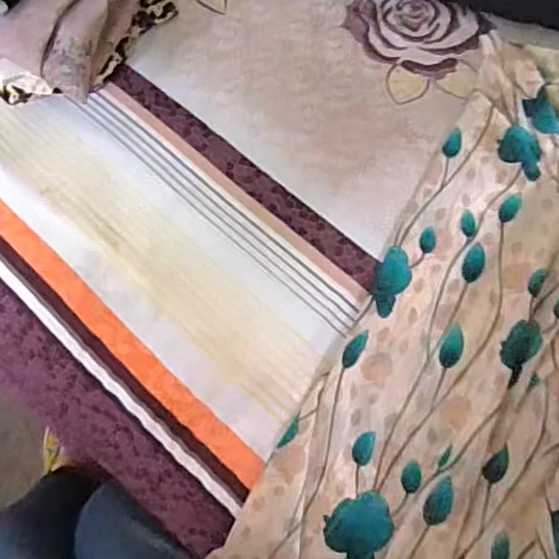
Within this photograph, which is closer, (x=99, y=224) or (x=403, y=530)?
(x=403, y=530)

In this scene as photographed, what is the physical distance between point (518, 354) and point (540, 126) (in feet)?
0.67

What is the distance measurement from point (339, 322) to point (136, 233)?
17.9 cm

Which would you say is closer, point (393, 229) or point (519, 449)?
point (519, 449)

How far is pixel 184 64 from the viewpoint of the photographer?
53.4 centimetres

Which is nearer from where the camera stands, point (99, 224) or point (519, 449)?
point (519, 449)

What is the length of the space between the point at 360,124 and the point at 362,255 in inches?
4.84

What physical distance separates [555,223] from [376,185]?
0.452ft

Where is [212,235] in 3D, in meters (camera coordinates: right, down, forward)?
(-0.056, -0.037, 0.491)

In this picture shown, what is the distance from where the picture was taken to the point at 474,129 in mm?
524

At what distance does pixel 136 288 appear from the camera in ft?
1.58

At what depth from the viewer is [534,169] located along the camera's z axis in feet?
1.69

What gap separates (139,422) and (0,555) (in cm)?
19.2

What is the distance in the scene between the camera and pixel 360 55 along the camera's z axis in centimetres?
56.9

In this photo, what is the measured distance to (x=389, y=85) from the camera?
55.3 centimetres

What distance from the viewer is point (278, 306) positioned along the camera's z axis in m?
0.48

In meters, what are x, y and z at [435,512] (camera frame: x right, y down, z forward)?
(0.099, 0.150, 0.433)

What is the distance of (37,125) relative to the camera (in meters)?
0.52

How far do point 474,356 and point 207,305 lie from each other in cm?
19.9

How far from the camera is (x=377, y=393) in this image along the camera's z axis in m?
0.46

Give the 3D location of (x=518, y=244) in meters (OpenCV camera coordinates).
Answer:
(0.181, -0.029, 0.488)
